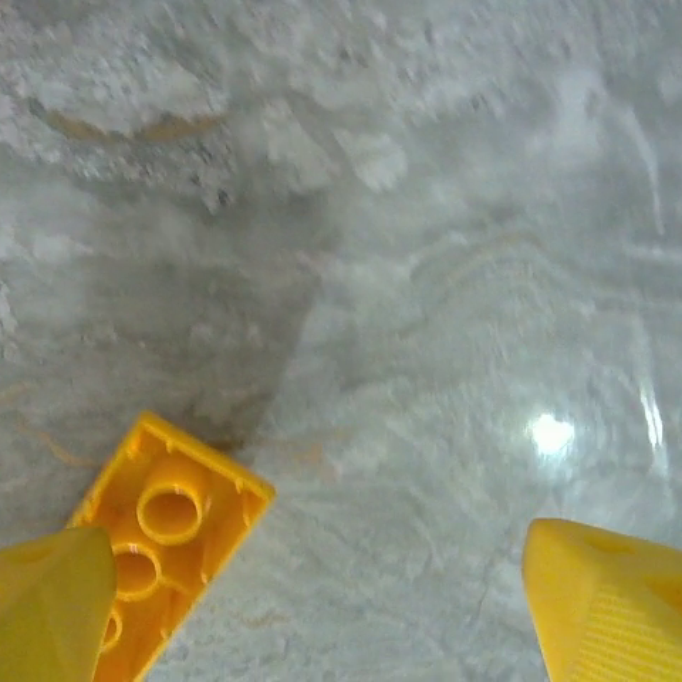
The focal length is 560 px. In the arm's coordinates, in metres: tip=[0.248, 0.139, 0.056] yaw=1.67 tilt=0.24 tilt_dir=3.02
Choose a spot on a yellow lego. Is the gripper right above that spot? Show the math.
Yellow lego: at (176, 505)
Where the gripper would land: (307, 450)
Error right in the picture ≈ -0.028 m
Error up in the picture ≈ -0.003 m
Picture right, in the arm's axes = (cos(yaw), sin(yaw)) = (cos(1.67), sin(1.67)) = (-0.099, 0.995)
Picture up, in the arm's axes = (-sin(yaw), cos(yaw)) = (-0.995, -0.099)
Move = error right × picture right + error up × picture up = -0.028 × (-0.099, 0.995) + (-0.003) × (-0.995, -0.099) = (0.006, -0.028) m
Goal = tip + move = (0.248, 0.139) + (0.006, -0.028) = (0.254, 0.111) m
Length of the move = √(0.006² + (-0.028)²) = 0.029 m
Lined up (within 0.02 m)? 0.029 ≥ 0.02, so no
